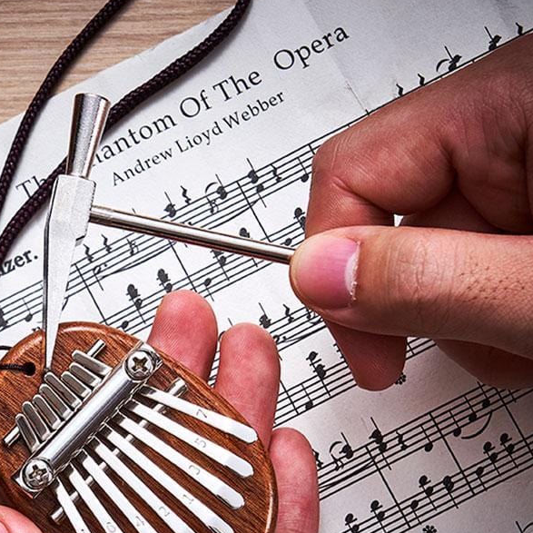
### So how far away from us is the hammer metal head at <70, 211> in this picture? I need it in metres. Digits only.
0.350

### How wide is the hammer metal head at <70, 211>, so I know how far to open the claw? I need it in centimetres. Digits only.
1.0

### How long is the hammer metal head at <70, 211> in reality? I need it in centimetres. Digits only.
6.7

